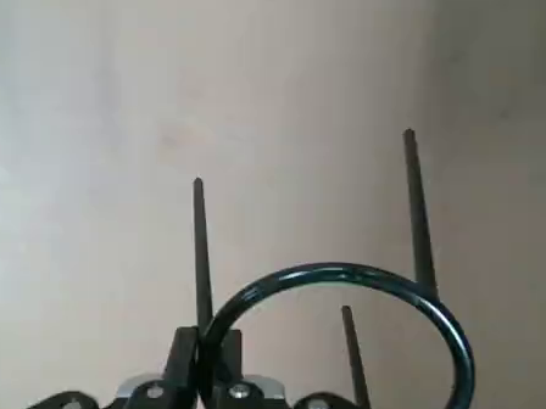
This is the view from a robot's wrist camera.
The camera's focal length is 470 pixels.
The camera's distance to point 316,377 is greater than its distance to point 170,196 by 6.0 cm.
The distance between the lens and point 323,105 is 32.1 cm.
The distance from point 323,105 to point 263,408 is 24.6 cm.
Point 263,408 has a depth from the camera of 10.4 cm.
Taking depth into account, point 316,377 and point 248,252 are 12.6 cm apart.
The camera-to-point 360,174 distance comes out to 34.0 cm.
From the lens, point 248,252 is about 35.4 cm away.
